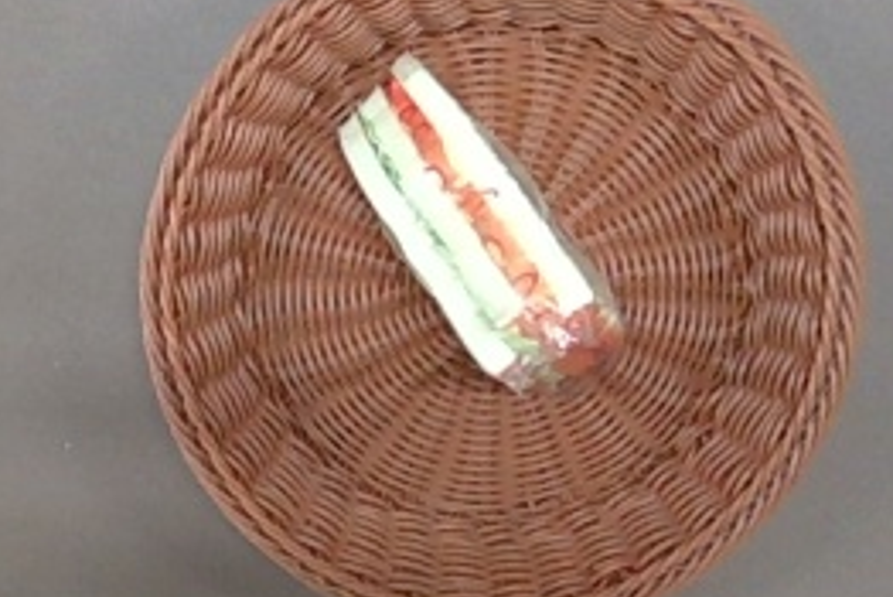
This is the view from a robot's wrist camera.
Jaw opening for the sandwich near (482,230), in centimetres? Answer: 5.3cm
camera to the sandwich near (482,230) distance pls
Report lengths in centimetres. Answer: 49.1cm
